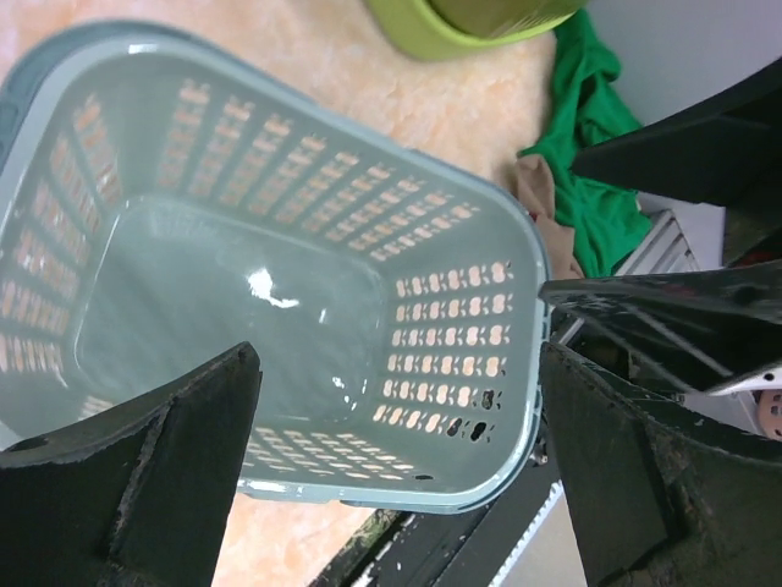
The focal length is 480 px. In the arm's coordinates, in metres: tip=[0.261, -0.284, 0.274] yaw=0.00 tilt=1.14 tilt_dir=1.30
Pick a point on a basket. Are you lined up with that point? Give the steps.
Basket: at (197, 213)
Going straight down, the gripper lands at: (239, 374)
Gap right in the image ≈ -0.042 m
Gap up in the image ≈ 0.123 m
Image right, in the arm's axes = (cos(yaw), sin(yaw)) = (cos(0.00), sin(0.00)) = (1.000, 0.000)
Image up, in the arm's axes = (-sin(yaw), cos(yaw)) = (0.000, 1.000)
Move = gap right · image right + gap up · image up = -0.042 · (1.000, 0.000) + 0.123 · (0.000, 1.000) = (-0.042, 0.123) m
New position = tip + move = (0.261, -0.284) + (-0.042, 0.123) = (0.219, -0.161) m
Length of the move = √((-0.042)² + 0.123²) = 0.130 m
Lined up (within 0.02 m)? 0.130 ≥ 0.02, so no
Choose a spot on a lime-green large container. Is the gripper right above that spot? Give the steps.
Lime-green large container: at (419, 31)
Going straight down, the gripper lands at: (239, 374)
Gap right in the image ≈ 0.128 m
Gap up in the image ≈ 0.313 m
Image right, in the arm's axes = (cos(yaw), sin(yaw)) = (cos(0.00), sin(0.00)) = (1.000, 0.000)
Image up, in the arm's axes = (-sin(yaw), cos(yaw)) = (0.000, 1.000)
Move = gap right · image right + gap up · image up = 0.128 · (1.000, 0.000) + 0.313 · (0.000, 1.000) = (0.128, 0.313) m
New position = tip + move = (0.261, -0.284) + (0.128, 0.313) = (0.389, 0.029) m
Length of the move = √(0.128² + 0.313²) = 0.338 m
Lined up (within 0.02 m)? 0.338 ≥ 0.02, so no
